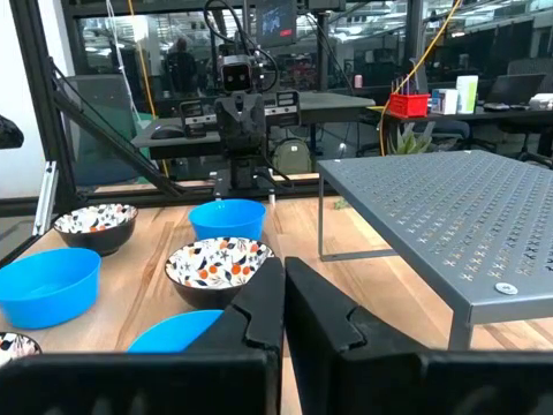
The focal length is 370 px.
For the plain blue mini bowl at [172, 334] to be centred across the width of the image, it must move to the right.
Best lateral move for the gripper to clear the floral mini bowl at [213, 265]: right.
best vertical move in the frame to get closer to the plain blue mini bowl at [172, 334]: down
